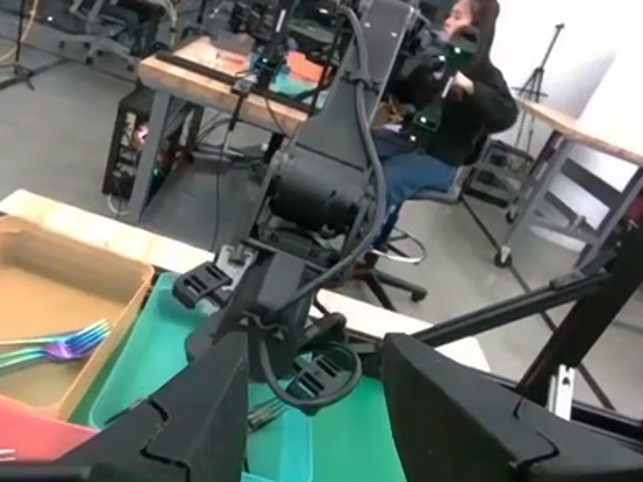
How far apart are the surface at x=69, y=197 and the surface at x=125, y=294 in real space, point to point? [centimeters] Answer: 210
Looking at this photo, what's the depth of the surface at x=69, y=197? [centimeters] Answer: 246
Depth to the surface at x=56, y=181, please. [centimeters] Answer: 254
Looking at this photo, is the surface at x=278, y=109 farther from the camera than the surface at x=0, y=112? Return a boolean. Answer: False
Estimate how far from the lens the surface at x=543, y=9 is. [centimeters] Answer: 456
Give an estimate of the distance between the surface at x=446, y=269 and the surface at x=278, y=109. [centimeters] Answer: 179
How far does the camera sit from the surface at x=446, y=269? [centimeters] Answer: 327
Report the depth value at the surface at x=125, y=294. [centimeters] Answer: 62
